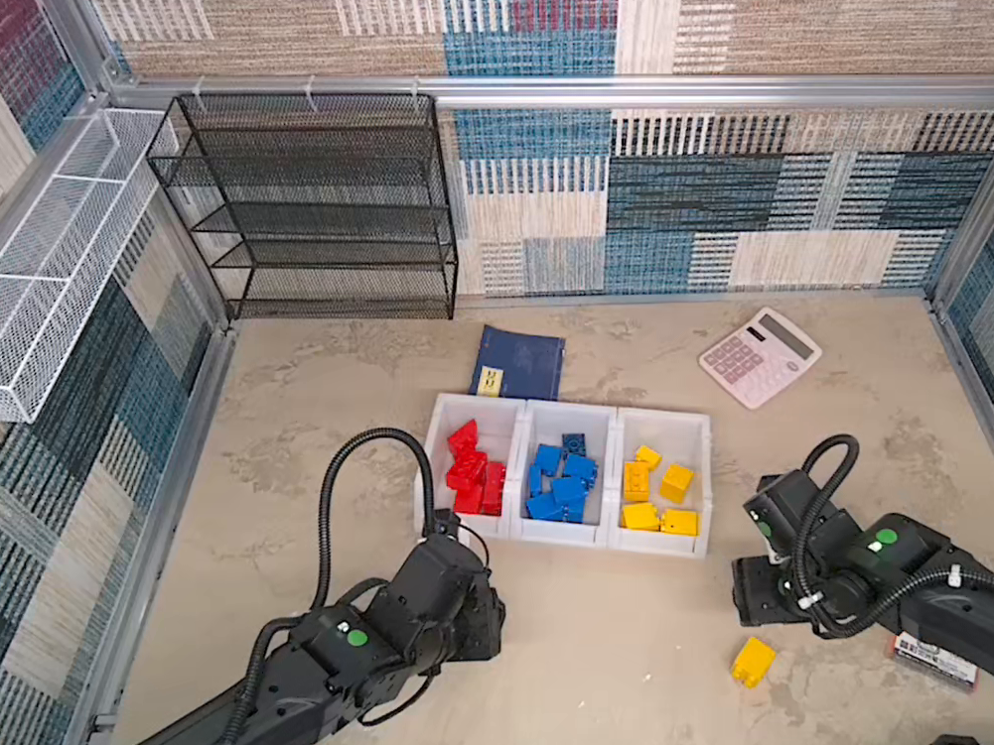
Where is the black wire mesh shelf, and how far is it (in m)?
(296, 204), 1.118 m
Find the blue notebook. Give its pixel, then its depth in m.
(507, 363), 1.135 m
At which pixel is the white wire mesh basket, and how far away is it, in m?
(85, 212), 0.852 m
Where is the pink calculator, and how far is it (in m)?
(753, 362), 1.118 m
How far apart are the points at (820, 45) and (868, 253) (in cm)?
38.6
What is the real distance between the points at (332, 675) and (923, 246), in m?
1.082
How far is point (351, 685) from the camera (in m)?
0.556
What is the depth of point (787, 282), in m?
1.256
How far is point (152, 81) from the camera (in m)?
0.944
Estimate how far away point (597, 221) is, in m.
1.158
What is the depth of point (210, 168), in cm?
101.5
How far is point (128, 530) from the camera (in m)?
1.002
